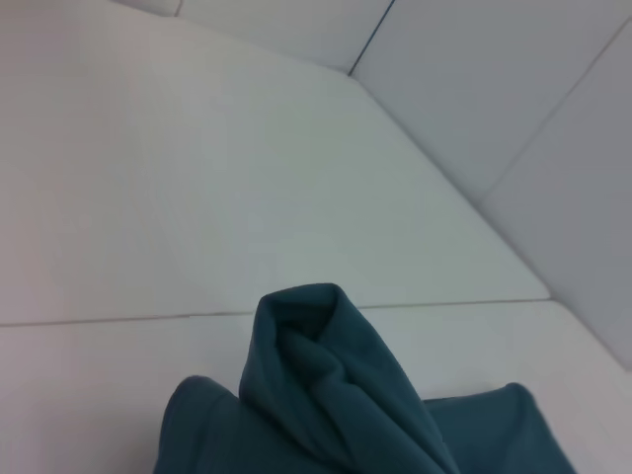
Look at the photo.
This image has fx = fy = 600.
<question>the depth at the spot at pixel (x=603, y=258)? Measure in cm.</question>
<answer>82.4 cm</answer>
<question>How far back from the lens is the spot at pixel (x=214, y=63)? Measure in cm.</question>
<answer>85.4 cm</answer>
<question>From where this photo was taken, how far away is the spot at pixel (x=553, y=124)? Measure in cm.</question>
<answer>87.5 cm</answer>
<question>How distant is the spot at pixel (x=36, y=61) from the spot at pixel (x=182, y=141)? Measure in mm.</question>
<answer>162 mm</answer>
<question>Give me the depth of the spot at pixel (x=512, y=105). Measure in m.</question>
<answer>0.923 m</answer>
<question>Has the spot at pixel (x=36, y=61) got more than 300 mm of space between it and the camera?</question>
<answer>yep</answer>
